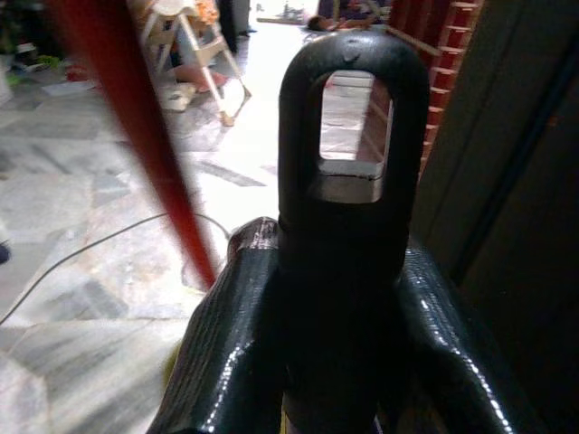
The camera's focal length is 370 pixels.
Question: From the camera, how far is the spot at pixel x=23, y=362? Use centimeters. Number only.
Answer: 84.9

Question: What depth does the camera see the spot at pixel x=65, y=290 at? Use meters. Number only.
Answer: 1.012

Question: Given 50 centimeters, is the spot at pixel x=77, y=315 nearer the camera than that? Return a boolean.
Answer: False

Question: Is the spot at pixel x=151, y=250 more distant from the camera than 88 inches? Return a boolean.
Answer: False

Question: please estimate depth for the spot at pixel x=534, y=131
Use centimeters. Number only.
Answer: 36.8

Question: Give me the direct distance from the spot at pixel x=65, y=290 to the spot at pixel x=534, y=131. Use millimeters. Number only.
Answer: 1114

